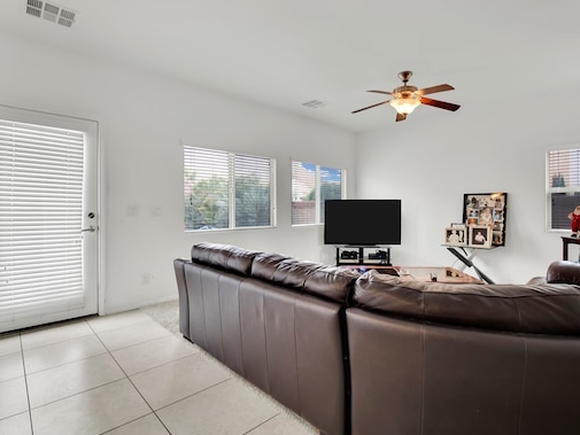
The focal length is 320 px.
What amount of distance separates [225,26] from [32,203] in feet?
7.91

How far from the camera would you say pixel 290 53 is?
3143 millimetres

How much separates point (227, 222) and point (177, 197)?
815 mm

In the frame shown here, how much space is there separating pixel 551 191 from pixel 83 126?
567cm

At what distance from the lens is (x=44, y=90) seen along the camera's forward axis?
316cm

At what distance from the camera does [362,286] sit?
1.43m

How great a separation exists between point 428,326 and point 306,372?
725 millimetres

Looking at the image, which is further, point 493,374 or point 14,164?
point 14,164

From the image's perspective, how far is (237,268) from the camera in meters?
2.18

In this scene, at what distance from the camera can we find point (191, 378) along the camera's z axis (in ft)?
7.31

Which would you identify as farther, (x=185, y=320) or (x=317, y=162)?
(x=317, y=162)

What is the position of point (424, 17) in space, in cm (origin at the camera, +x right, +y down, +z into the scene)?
(109, -161, 246)

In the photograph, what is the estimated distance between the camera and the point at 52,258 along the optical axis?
323 cm

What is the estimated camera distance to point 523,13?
7.67 ft

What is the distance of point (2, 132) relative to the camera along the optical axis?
9.74 feet

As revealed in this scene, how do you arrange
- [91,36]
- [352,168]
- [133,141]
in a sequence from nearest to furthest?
[91,36] < [133,141] < [352,168]

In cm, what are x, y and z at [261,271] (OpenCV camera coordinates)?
(-17, 33, 197)

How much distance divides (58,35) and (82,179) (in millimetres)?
1324

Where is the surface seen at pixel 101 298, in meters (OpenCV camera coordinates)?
(-1.98, 0.86, 3.51)

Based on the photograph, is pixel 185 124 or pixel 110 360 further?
pixel 185 124

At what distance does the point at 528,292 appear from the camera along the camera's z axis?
115 centimetres

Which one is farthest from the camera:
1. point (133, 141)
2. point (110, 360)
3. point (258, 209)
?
point (258, 209)

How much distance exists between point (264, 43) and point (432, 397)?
302cm
